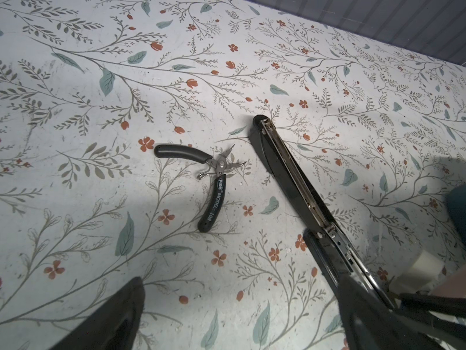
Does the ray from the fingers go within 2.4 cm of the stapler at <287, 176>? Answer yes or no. No
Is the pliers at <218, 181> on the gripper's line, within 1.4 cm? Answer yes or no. No
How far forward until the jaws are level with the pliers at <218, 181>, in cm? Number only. 12.0
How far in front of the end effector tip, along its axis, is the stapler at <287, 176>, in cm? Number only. 13.3
